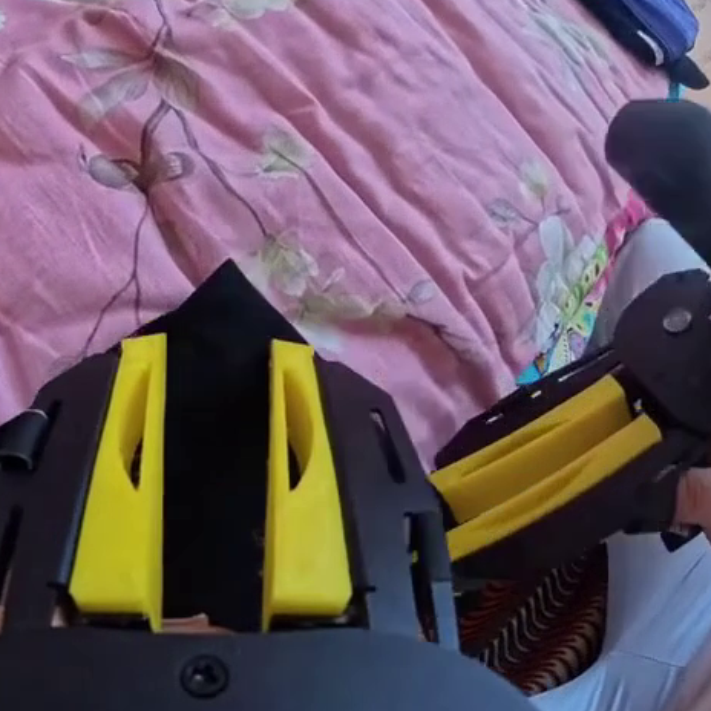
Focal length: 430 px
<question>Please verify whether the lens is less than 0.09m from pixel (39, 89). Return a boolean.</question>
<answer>False</answer>
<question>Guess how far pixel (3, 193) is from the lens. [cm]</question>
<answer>Along the camera's viewing axis, pixel (3, 193) is 14.7cm out.</answer>
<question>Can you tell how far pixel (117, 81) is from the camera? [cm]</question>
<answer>Pixel (117, 81) sits 17.9cm from the camera.</answer>
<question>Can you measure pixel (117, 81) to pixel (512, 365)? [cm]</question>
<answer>The actual distance between pixel (117, 81) and pixel (512, 365) is close to 28.1cm.</answer>
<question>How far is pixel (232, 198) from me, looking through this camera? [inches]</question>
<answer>Relative to the camera, pixel (232, 198) sits at a depth of 7.8in.</answer>
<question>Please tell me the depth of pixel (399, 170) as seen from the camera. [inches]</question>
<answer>Relative to the camera, pixel (399, 170) sits at a depth of 9.6in.</answer>
